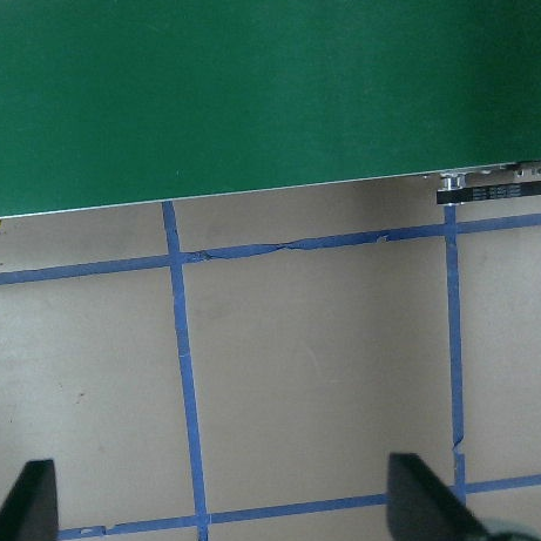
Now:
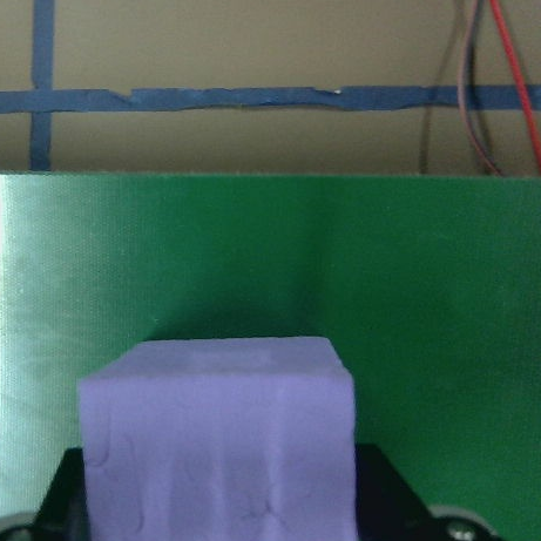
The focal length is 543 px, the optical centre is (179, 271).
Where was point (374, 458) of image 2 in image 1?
on the gripper
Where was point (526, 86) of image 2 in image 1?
out of view
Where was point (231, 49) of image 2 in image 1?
out of view
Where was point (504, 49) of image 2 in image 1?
out of view
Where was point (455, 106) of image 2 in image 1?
out of view
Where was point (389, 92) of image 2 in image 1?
out of view
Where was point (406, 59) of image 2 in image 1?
out of view
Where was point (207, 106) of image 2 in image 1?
out of view
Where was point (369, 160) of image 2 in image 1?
out of view
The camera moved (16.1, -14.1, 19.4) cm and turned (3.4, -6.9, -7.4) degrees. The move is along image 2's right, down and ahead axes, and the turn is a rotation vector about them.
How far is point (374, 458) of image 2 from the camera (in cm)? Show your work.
Match in image 1: it moves with the camera, so can't triangulate
Estimated depth: about 14.0 cm
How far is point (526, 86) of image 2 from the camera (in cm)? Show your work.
Match in image 1: out of view, so can't triangulate
Estimated depth: about 22.5 cm
